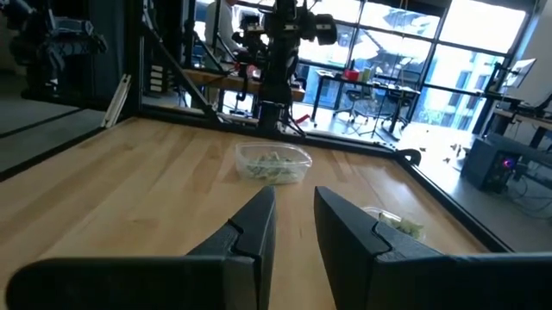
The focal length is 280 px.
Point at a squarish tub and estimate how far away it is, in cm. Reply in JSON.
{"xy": [272, 162], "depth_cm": 52.2}
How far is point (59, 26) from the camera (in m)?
0.713
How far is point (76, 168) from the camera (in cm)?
44.4
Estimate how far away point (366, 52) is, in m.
4.483
